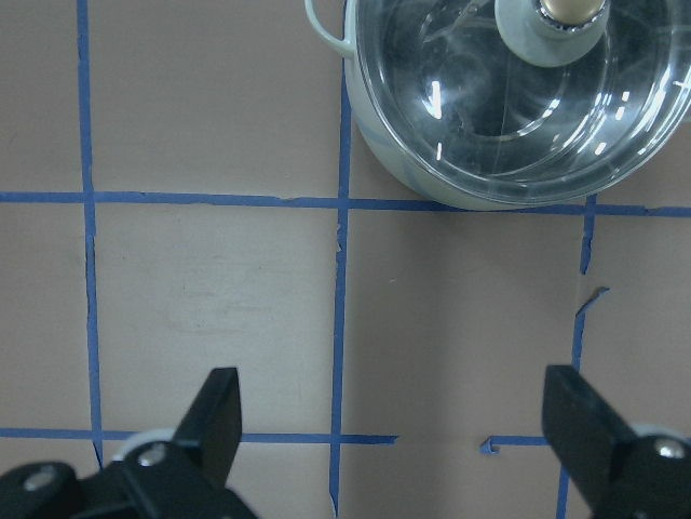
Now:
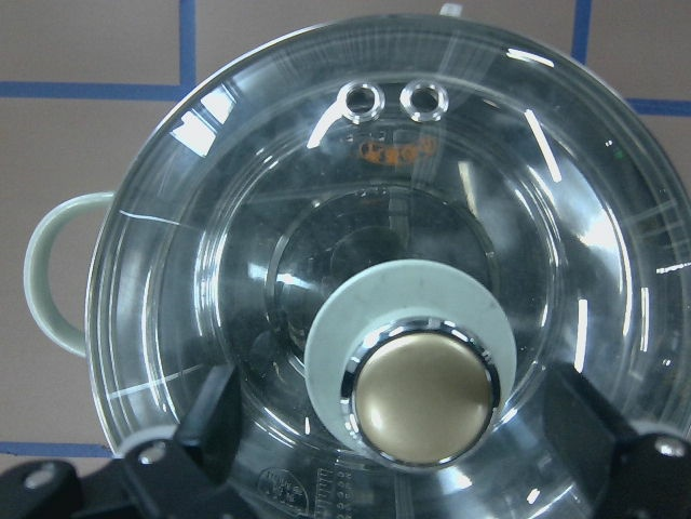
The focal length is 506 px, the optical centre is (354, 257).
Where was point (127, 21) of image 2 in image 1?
out of view
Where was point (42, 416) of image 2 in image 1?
[235, 173]
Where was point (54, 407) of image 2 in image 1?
[244, 166]
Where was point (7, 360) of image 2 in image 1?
[212, 130]
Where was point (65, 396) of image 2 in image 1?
[253, 158]
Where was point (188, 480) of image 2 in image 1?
on the gripper
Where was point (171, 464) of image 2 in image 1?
on the gripper
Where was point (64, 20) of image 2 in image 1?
out of view
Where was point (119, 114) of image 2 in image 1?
out of view
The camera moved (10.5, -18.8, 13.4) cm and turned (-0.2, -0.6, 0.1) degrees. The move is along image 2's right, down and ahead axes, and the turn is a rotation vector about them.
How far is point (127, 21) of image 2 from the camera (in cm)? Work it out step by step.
Same point in image 1: out of view, so can't triangulate
Estimated depth: about 30.6 cm
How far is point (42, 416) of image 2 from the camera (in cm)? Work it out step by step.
Same point in image 1: (235, 173)
Lens distortion: small
Corrected for the turn = (235, 173) rotated by (0.2, 0.6, -0.1) degrees = (240, 172)
Shift in y = 172 - 416 = -244 px
Pixels from centre = 172 - 257 = -85 px
Depth = (focal length * move down - pixels from centre * move ahead) / shift = (506 * (-18.8) - (-85) * 13.4) / (-244) = (-9512.8 - (-1139)) / (-244) = -8373.8 / (-244) = 34.3 cm
